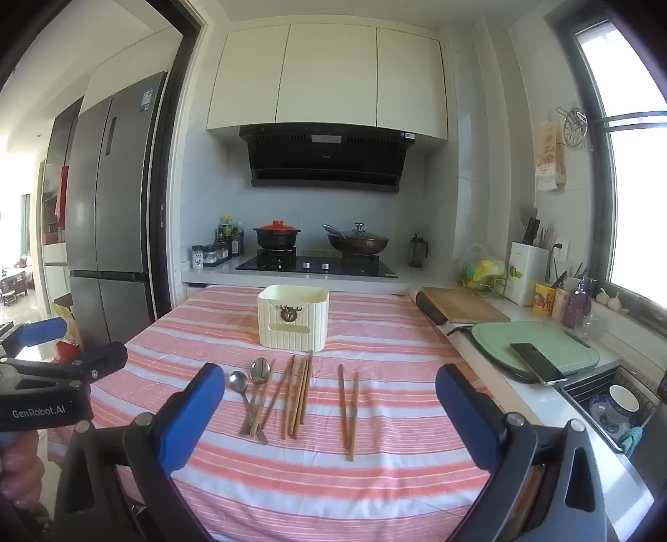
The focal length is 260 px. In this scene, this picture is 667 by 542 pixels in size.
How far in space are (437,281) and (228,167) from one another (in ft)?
4.65

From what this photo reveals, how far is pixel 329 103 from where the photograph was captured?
1025 mm

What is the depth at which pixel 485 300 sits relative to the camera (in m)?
0.80

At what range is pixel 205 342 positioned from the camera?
23.04 inches

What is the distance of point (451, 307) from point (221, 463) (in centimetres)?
71.8

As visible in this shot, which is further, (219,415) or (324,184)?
(324,184)

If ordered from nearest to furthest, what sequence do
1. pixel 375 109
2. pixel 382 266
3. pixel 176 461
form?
pixel 176 461 < pixel 375 109 < pixel 382 266

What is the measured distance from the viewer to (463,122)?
0.93 metres

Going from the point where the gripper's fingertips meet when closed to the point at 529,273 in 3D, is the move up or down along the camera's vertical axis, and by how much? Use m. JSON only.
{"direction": "up", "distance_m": 0.095}

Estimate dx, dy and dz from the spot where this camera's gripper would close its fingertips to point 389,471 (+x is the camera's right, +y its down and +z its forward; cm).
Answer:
(8.0, 21.0, 14.4)

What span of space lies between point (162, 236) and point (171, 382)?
2.543 feet

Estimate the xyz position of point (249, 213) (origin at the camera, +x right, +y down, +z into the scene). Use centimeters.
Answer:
(-50.8, -47.7, 153.4)

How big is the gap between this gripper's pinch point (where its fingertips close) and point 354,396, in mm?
357

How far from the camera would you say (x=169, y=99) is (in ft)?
2.46

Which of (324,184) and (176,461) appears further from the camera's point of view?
(324,184)

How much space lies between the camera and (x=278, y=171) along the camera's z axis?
1360 millimetres

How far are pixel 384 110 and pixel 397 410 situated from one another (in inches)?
50.20

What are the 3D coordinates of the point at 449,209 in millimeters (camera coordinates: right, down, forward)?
(595, -389, 1131)

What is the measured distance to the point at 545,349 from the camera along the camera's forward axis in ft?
1.45

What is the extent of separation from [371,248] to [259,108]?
0.93 m

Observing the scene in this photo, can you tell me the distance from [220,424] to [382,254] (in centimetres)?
142.3

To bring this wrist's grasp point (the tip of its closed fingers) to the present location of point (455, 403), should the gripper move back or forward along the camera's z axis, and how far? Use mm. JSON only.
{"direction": "back", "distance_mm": 39}

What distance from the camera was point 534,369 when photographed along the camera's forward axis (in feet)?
1.18

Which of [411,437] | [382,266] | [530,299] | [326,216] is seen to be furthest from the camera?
[326,216]

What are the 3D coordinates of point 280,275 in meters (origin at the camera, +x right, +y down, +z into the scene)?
(-0.206, -0.056, 1.079)

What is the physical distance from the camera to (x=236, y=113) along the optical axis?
1031 millimetres

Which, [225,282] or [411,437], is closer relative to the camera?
[411,437]
